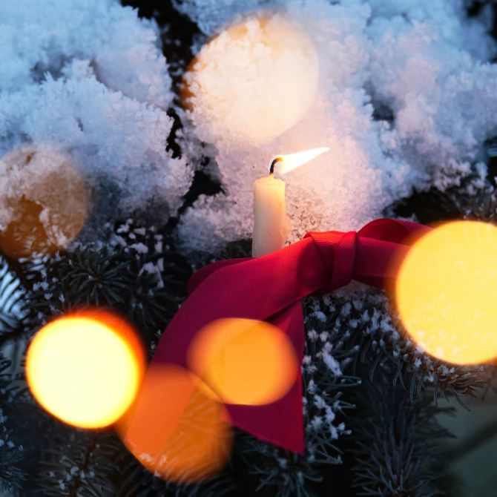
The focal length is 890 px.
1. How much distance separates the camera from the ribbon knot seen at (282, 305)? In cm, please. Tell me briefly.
The ribbon knot seen at (282, 305) is at a depth of 33.5 cm.
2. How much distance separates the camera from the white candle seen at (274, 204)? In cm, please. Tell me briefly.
The white candle seen at (274, 204) is at a depth of 34.9 cm.
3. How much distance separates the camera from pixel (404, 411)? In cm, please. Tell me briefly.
Pixel (404, 411) is at a depth of 42.0 cm.
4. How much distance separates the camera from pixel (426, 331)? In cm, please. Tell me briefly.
Pixel (426, 331) is at a depth of 33.5 cm.
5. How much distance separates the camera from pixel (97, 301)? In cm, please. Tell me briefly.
Pixel (97, 301) is at a depth of 35.5 cm.
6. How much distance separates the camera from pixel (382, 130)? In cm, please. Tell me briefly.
Pixel (382, 130) is at a depth of 38.9 cm.
